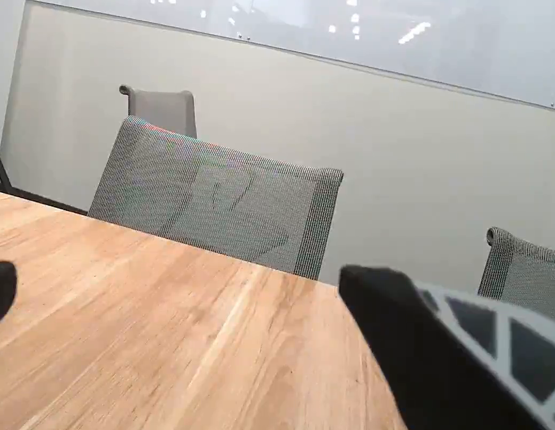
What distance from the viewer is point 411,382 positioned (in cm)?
9.6

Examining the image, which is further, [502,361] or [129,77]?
[129,77]

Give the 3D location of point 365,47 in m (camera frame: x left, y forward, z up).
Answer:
(-0.434, 2.444, 0.777)

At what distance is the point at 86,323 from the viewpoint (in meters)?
0.558

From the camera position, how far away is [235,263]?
0.875 meters

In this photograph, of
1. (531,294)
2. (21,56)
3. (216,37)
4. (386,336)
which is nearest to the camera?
(386,336)

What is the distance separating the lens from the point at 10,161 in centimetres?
282.1

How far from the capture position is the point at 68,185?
279.6 centimetres

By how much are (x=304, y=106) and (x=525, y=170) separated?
104.7cm

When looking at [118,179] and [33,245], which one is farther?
[118,179]

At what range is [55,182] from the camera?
2.806 metres

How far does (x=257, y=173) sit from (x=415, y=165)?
5.532 feet

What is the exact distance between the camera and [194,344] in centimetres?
58.7

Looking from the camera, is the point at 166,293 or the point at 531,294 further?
the point at 531,294

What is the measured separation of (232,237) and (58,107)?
2.164 metres

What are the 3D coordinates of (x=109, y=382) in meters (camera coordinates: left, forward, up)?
(0.150, 0.474, -0.158)

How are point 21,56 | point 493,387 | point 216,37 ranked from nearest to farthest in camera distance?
point 493,387 < point 216,37 < point 21,56

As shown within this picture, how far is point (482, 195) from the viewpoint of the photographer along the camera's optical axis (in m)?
2.503

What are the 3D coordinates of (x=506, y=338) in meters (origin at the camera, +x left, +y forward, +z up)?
(-0.035, 0.084, -0.019)

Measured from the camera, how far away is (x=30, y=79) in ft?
8.880

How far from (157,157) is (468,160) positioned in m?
1.858

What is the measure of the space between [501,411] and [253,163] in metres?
0.922

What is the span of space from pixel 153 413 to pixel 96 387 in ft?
0.189
